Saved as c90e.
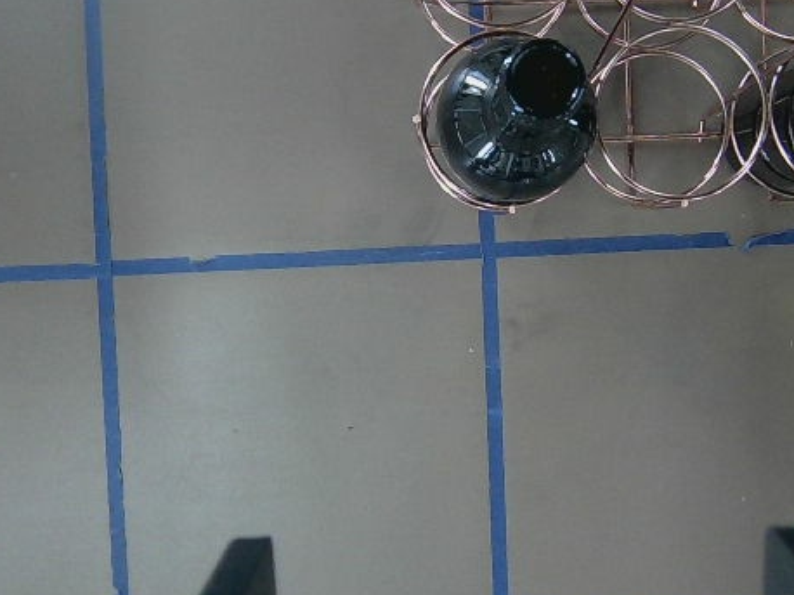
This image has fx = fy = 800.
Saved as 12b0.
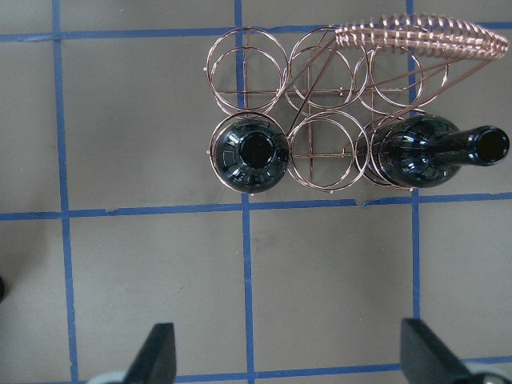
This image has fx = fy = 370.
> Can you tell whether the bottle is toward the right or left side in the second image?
right
